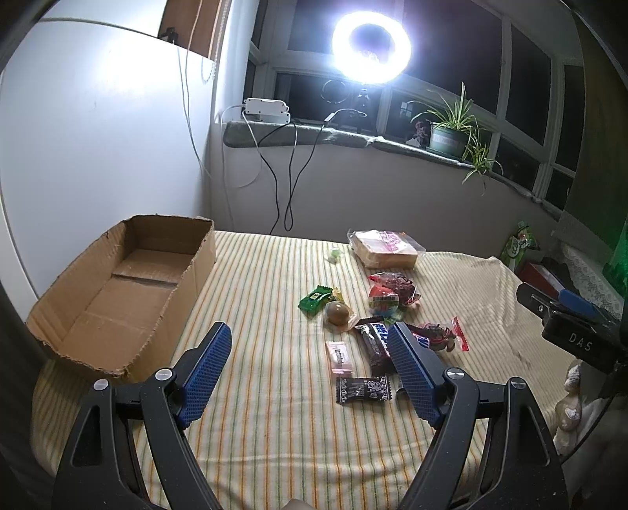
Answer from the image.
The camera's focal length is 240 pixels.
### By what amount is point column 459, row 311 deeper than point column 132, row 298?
6.8 centimetres

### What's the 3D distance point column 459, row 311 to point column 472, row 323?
3.0 centimetres

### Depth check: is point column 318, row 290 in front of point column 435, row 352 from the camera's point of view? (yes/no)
No

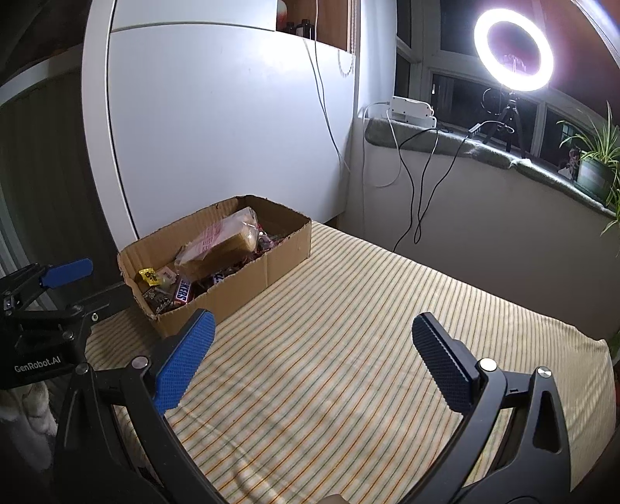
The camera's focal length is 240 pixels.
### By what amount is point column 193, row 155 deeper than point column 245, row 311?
5.3 centimetres

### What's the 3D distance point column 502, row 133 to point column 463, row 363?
71.4 centimetres

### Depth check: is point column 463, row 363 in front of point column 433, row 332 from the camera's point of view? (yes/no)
Yes

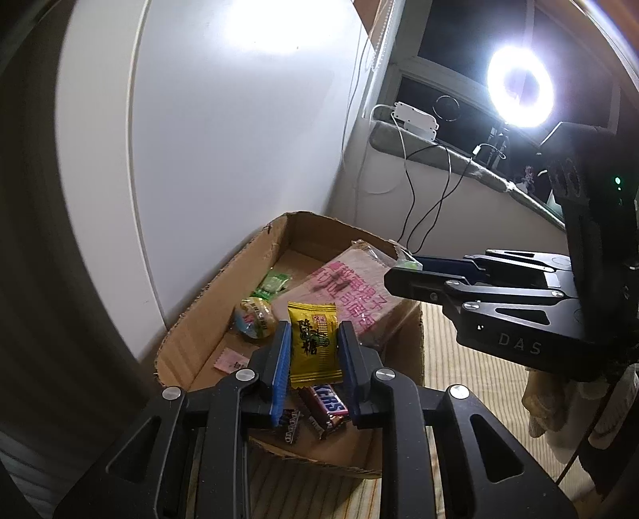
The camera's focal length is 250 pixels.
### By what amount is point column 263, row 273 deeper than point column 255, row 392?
19.8 centimetres

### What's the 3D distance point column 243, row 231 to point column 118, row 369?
17.2 centimetres

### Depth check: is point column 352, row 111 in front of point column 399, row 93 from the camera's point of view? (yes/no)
Yes

